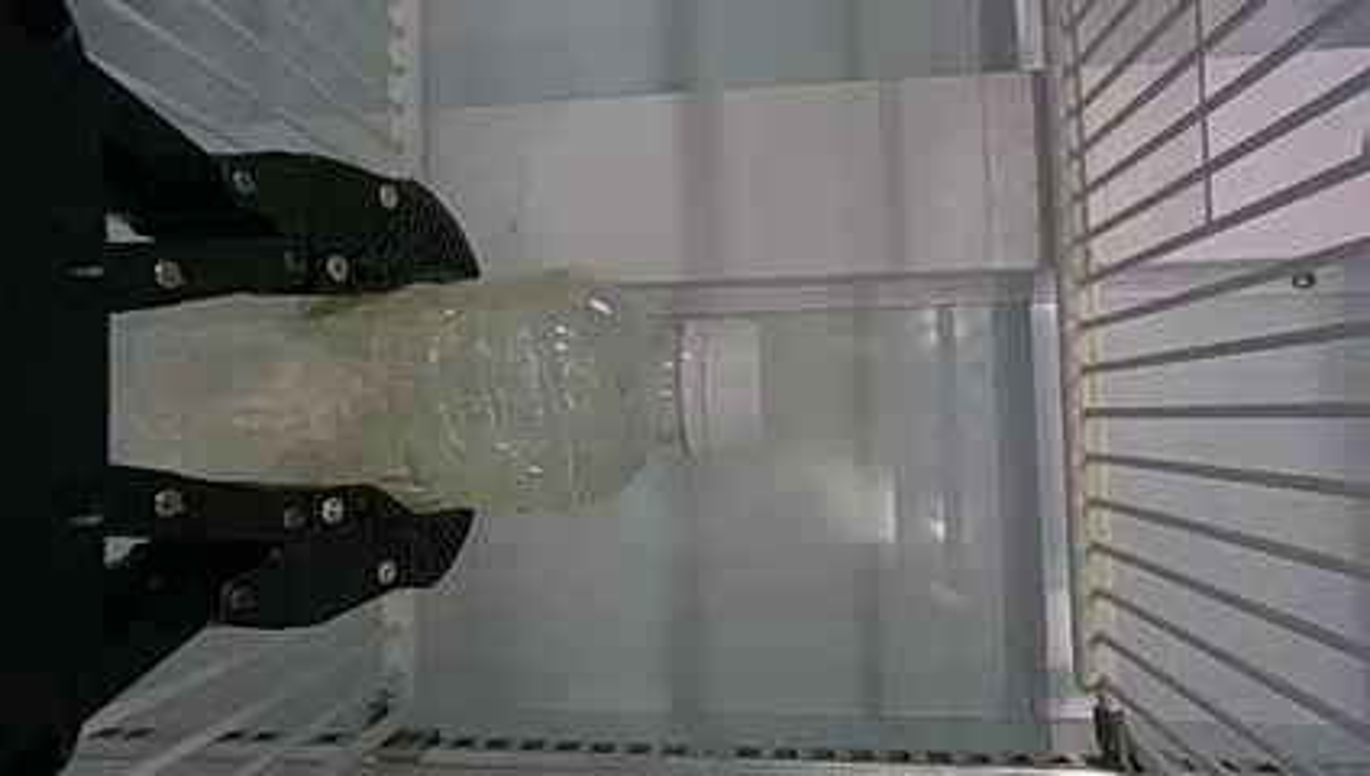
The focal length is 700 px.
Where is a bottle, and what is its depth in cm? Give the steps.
Pixel: (483, 396)
Opposite edges: (400, 292), (400, 499)
Apparent size = 499 − 292 = 207 px
True size ≈ 4.5 cm
Depth = focal length × true size / apparent size = 700 × 4.5 / 207 = 15.2 cm
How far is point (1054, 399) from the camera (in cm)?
30.3
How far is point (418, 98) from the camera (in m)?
0.307
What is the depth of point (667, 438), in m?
0.159
